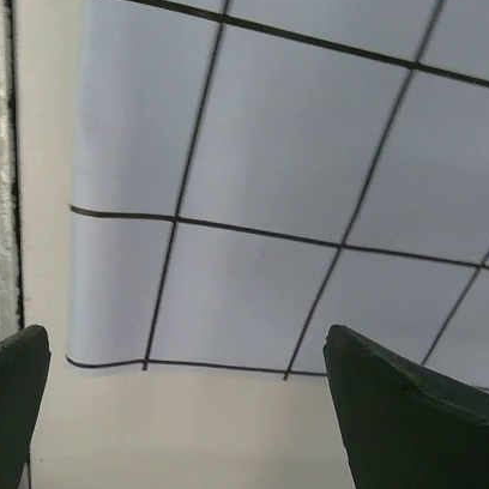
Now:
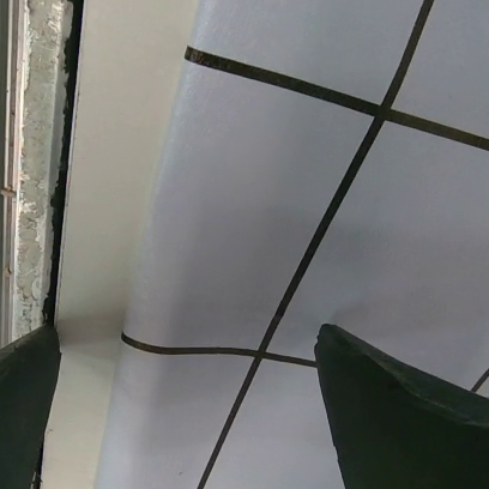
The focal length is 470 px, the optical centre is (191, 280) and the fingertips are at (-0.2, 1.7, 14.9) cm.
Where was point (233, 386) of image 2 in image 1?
[159, 249]
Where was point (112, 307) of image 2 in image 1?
[61, 182]
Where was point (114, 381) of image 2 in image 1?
[71, 246]
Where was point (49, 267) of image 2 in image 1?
[12, 157]
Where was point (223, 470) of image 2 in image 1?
[167, 328]
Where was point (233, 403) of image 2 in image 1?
[163, 265]
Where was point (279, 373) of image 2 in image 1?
[193, 235]
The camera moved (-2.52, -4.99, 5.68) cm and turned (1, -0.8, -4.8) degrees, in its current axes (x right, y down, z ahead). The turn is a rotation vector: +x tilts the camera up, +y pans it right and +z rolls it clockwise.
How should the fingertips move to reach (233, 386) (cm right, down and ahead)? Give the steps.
In image 1: (159, 249)
Lens distortion: small
Without the rotation = (159, 249) rotated by (-1, 0.8, 4.8) degrees = (168, 255)
Parallax in y = 255 - 386 = -131 px
Pixels from centre = 255 - 280 = -25 px
Depth = (focal length * move down - pixels from centre * move ahead) / parallax = (470 * (-4.99) - (-25) * 5.68) / (-131) = (-2345.3 - (-142)) / (-131) = -2203.3 / (-131) = 16.8 cm
Right of the camera = (x - centre x) * depth / focal length = (233 - 191) * 16.8 / 470 = 1.5 cm
Down from the camera = (y - centre y) * depth / focal length = (386 - 280) * 16.8 / 470 = 3.8 cm
Offset = (right, down, depth) - fingertips = (1.5, 3.8, 16.8) - (-0.2, 1.7, 14.9) = (1.7, 2.1, 1.9) cm
Between the fingers? no
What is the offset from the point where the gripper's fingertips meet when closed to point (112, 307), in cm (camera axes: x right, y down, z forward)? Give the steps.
In image 1: (61, 182)
Lens distortion: small
Without the rotation = (61, 182) rotated by (-1, 0.8, 4.8) degrees = (77, 181)
Parallax in y = 181 - 307 = -126 px
Pixels from centre = 181 - 280 = -99 px
Depth = (focal length * move down - pixels from centre * move ahead) / parallax = (470 * (-4.99) - (-99) * 5.68) / (-126) = (-2345.3 - (-562.32)) / (-126) = -1782.98 / (-126) = 14.2 cm
Right of the camera = (x - centre x) * depth / focal length = (112 - 191) * 14.2 / 470 = -2.4 cm
Down from the camera = (y - centre y) * depth / focal length = (307 - 280) * 14.2 / 470 = 0.8 cm
Offset = (right, down, depth) - fingertips = (-2.4, 0.8, 14.2) - (-0.2, 1.7, 14.9) = (-2.2, -0.9, -0.7) cm
Between the fingers? maybe
